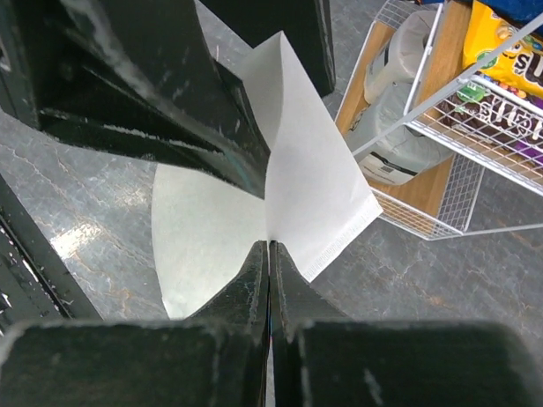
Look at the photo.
camera-to-spot at <332, 147> distance: 15 cm
depth to the spot at <302, 217>: 15 cm
camera depth of the spot at <319, 170>: 15 cm
